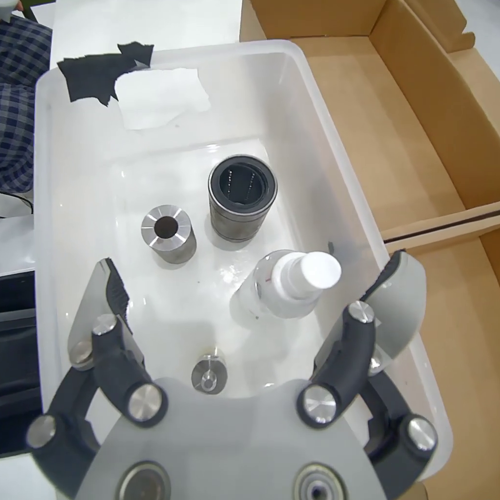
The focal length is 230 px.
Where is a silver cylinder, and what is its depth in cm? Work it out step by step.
Location: (167, 232)
Opposite edges: (154, 250), (188, 216)
Size in pixels = √((188 - 154)² + (250 - 216)²) = 48 px
Real size ≈ 3.7 cm
Depth = focal length × real size / size in pixels = 230 × 3.7 / 48 = 17.7 cm
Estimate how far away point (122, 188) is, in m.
0.240
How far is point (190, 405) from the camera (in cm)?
5.8
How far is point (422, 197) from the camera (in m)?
0.260
